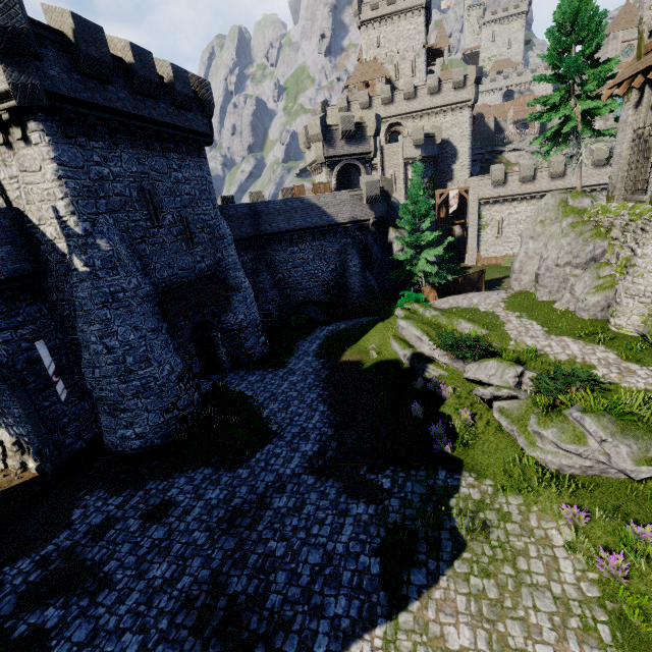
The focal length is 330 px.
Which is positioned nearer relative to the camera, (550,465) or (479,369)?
(550,465)

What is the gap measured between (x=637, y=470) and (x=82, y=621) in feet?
49.7

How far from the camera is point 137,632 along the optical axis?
324 inches

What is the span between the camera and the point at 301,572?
28.8 ft

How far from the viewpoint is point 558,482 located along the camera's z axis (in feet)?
31.0

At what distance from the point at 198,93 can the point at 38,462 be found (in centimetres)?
2081

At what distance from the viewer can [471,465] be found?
38.4 ft

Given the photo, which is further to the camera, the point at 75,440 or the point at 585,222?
the point at 585,222

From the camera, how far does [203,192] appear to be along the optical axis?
64.7 feet

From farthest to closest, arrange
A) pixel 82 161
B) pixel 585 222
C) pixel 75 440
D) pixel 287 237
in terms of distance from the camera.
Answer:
1. pixel 287 237
2. pixel 585 222
3. pixel 75 440
4. pixel 82 161

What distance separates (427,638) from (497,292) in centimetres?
2320

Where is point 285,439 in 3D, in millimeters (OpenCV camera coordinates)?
(-1778, 5020, 14406)

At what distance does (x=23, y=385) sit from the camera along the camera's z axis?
44.1 feet

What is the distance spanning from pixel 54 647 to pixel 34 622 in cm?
120

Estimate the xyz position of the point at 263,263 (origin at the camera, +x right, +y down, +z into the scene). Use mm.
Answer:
(-5438, -5438, 28297)

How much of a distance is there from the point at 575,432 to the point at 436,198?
4149 centimetres

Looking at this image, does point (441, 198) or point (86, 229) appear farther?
point (441, 198)

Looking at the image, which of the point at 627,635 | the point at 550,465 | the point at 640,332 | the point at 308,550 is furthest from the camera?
the point at 640,332

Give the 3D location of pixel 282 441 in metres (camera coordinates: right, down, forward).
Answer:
(-1.90, 5.07, 14.30)

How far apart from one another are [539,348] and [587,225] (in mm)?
9593

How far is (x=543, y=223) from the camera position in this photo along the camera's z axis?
73.4 feet

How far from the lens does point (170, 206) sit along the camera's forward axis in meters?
17.2

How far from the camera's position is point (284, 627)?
7645 millimetres
